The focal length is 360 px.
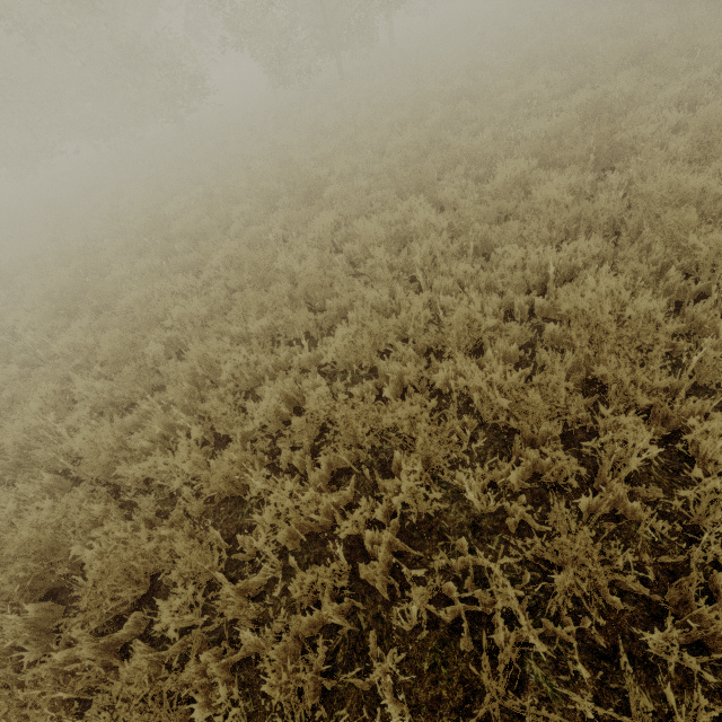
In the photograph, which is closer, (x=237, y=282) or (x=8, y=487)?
(x=8, y=487)

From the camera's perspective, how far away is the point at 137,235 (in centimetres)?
1038

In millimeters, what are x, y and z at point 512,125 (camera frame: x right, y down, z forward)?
(3389, -5253, 8062)

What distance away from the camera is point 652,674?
213 centimetres

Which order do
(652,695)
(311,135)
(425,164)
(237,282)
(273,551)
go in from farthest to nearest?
1. (311,135)
2. (425,164)
3. (237,282)
4. (273,551)
5. (652,695)

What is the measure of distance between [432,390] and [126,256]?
28.8 feet

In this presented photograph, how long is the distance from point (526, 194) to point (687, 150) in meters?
2.38

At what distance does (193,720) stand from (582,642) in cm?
272

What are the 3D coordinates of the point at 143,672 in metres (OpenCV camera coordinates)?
(-1.58, 2.28, 2.63)

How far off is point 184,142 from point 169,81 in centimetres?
277

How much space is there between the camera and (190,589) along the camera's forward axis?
2.91m

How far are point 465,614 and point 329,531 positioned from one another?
1245 mm

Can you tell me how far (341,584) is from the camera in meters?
2.63

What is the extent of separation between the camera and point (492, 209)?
5.48 meters

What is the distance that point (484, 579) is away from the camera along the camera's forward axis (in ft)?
8.77

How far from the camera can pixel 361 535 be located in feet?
10.3

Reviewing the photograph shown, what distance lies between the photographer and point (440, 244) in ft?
16.2

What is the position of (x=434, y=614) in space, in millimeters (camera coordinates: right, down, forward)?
(534, 1831, 2609)

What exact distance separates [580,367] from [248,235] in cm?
661

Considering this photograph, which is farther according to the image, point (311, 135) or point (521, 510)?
point (311, 135)

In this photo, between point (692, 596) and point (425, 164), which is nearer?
point (692, 596)

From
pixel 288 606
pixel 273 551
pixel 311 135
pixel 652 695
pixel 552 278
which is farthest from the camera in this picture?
pixel 311 135

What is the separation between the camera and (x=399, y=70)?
16.8m
